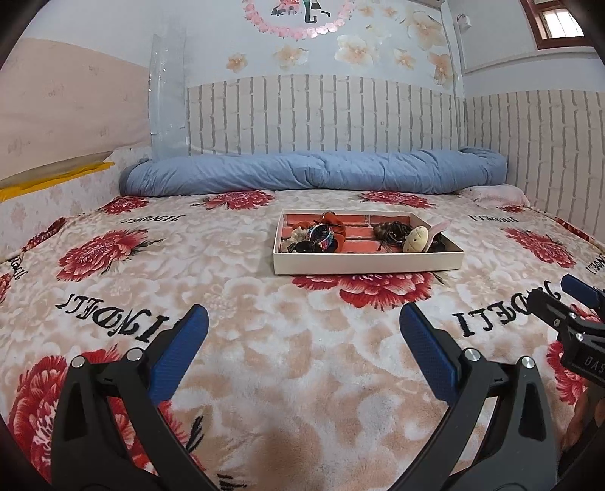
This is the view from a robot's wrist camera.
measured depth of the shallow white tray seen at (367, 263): 33.5 cm.
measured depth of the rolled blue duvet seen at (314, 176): 91.7 cm.
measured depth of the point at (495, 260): 35.4 cm.
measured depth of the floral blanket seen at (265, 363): 19.6 cm.
